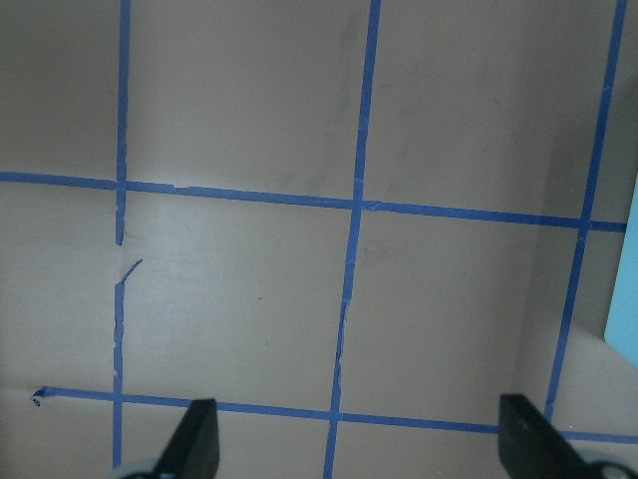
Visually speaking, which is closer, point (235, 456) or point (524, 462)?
point (524, 462)

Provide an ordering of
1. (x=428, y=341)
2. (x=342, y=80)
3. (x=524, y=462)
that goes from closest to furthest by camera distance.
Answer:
(x=524, y=462) < (x=342, y=80) < (x=428, y=341)

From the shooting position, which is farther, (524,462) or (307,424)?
(307,424)

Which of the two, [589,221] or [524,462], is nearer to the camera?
[524,462]

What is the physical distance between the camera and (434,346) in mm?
508

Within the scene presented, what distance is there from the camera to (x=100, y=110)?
470 millimetres

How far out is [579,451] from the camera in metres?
0.53

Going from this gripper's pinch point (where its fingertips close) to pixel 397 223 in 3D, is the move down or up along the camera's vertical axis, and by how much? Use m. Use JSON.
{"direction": "up", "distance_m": 0.075}

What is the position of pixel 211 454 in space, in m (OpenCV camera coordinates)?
(-0.032, 0.064, 0.137)

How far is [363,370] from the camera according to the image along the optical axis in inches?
20.23

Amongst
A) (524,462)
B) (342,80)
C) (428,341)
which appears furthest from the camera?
(428,341)

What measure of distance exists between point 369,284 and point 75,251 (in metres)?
0.32

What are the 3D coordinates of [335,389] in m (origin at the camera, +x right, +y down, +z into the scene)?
(0.016, 0.168, 0.518)

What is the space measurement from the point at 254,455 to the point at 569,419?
1.180 ft

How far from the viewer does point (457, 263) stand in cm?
49.1

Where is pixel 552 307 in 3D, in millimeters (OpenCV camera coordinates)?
(249, 73, 498)

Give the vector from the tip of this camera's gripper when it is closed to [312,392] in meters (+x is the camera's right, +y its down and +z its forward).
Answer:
(-0.021, 0.114, 0.359)

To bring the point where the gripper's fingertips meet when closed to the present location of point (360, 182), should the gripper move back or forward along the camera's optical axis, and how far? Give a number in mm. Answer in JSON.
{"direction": "forward", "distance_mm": 318}

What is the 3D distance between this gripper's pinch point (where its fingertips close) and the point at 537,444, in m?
0.06

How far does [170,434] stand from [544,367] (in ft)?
1.40

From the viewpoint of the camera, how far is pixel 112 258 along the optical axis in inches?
19.56

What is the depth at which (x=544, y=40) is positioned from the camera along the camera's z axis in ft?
1.48

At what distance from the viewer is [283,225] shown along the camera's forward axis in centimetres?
48.7

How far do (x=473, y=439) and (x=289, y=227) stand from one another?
1.045 feet

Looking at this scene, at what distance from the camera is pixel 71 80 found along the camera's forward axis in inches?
18.34

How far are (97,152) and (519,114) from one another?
43.2cm

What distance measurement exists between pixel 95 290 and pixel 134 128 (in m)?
0.18
